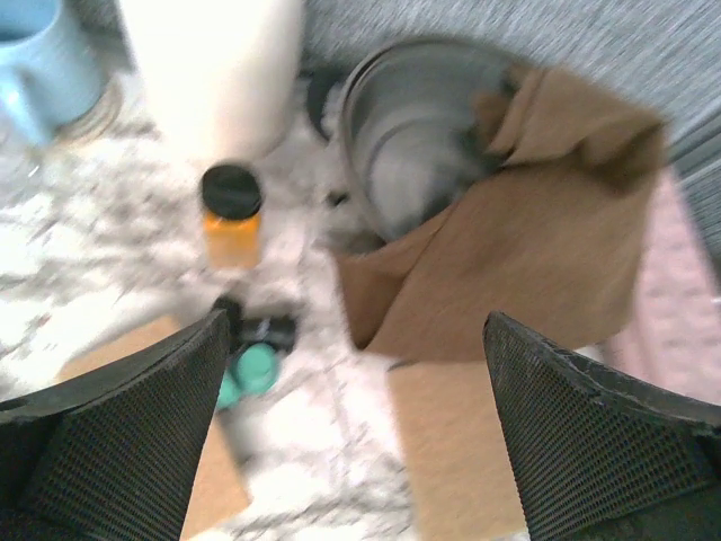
[INFO] the surface at x=479, y=103 or the surface at x=635, y=118 farther away: surface at x=479, y=103
[INFO] camera proximity the surface at x=674, y=134 vs the surface at x=523, y=409: surface at x=523, y=409
[INFO] estimated depth of the surface at x=552, y=165 (centimetres): 33.1
[INFO] depth to the surface at x=176, y=90 (centimetres): 33.7
[INFO] direct distance the surface at x=479, y=103–the surface at x=635, y=118 (centimetres): 11.5
